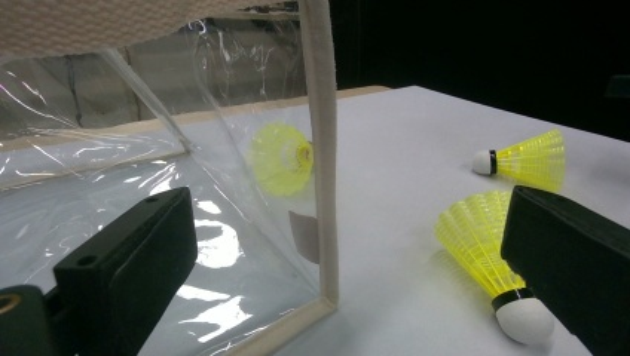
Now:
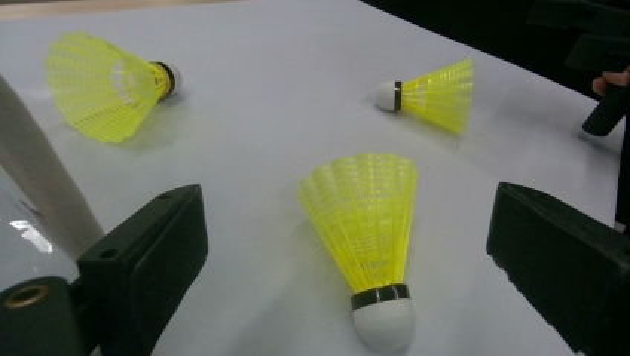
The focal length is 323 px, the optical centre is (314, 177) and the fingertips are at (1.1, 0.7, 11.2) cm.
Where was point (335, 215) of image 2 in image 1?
[472, 237]
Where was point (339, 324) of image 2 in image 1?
[485, 325]
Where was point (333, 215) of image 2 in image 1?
[471, 237]
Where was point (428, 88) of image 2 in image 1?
[521, 154]
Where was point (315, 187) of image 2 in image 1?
[453, 218]
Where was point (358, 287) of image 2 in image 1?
[493, 293]
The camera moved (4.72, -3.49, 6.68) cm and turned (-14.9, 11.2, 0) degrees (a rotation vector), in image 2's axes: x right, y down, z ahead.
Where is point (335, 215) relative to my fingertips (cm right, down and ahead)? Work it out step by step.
Same point in image 1: (472, 237)
Lens distortion: small
With the camera's turn undone = (472, 237) rotated by (14.9, -11.2, 0) degrees = (398, 151)
Parallax in y = 151 - 215 = -64 px
Pixels from centre = 151 - 177 = -26 px
Depth = (focal length * move down - pixels from centre * move ahead) / parallax = (323 * (-3.49) - (-26) * 6.68) / (-64) = (-1127.27 - (-173.68)) / (-64) = -953.59 / (-64) = 14.9 cm
Right of the camera = (x - centre x) * depth / focal length = (335 - 314) * 14.9 / 323 = 1.0 cm
Down from the camera = (y - centre y) * depth / focal length = (215 - 177) * 14.9 / 323 = 1.8 cm
Offset = (right, down, depth) - fingertips = (1.0, 1.8, 14.9) - (1.1, 0.7, 11.2) = (-0.1, 1.1, 3.7) cm
Between the fingers? no
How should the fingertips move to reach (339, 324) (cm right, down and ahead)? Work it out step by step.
Same point in image 1: (485, 325)
Lens distortion: small
With the camera's turn undone = (485, 325) rotated by (14.9, -11.2, 0) degrees = (401, 225)
Parallax in y = 225 - 324 = -99 px
Pixels from centre = 225 - 177 = 48 px
Depth = (focal length * move down - pixels from centre * move ahead) / parallax = (323 * (-3.49) - 48 * 6.68) / (-99) = (-1127.27 - 320.64) / (-99) = -1447.91 / (-99) = 14.6 cm
Right of the camera = (x - centre x) * depth / focal length = (339 - 314) * 14.6 / 323 = 1.1 cm
Down from the camera = (y - centre y) * depth / focal length = (324 - 177) * 14.6 / 323 = 6.6 cm
Offset = (right, down, depth) - fingertips = (1.1, 6.6, 14.6) - (1.1, 0.7, 11.2) = (0.0, 5.9, 3.4) cm
Between the fingers? no
